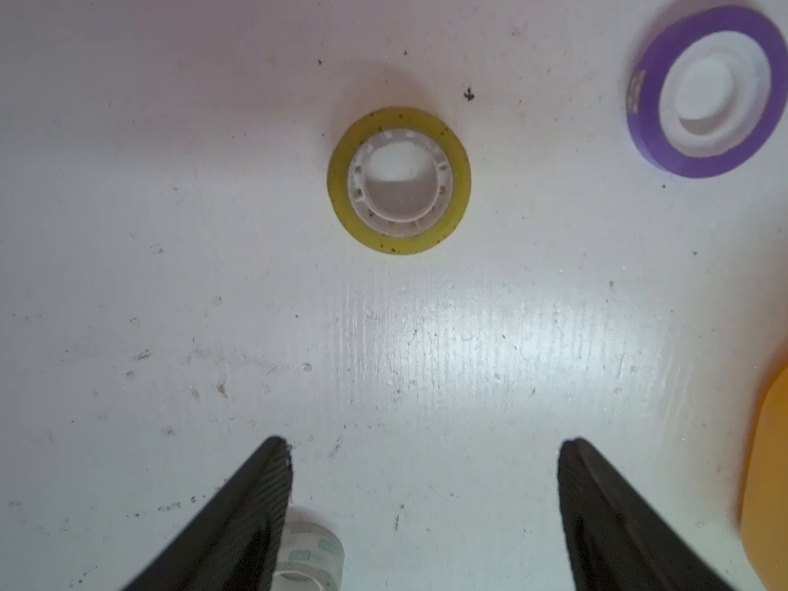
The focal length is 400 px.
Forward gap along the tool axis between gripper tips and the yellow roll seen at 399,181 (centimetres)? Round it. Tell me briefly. 8 cm or so.
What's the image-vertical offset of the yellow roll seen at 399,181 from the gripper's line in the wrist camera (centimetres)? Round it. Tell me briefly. 4 cm up in the tool frame.
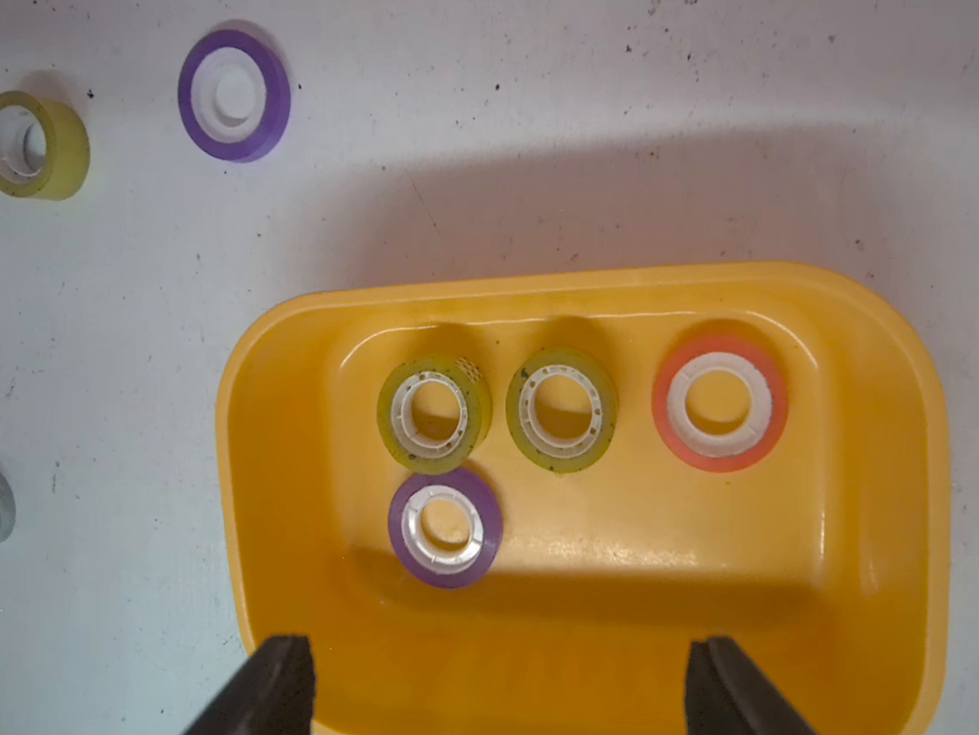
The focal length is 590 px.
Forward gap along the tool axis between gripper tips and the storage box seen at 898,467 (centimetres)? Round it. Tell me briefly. 10 cm or so.
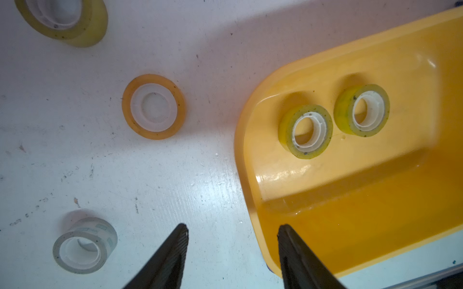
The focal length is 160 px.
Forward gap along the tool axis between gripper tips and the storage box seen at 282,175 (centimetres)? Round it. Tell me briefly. 8 cm or so.
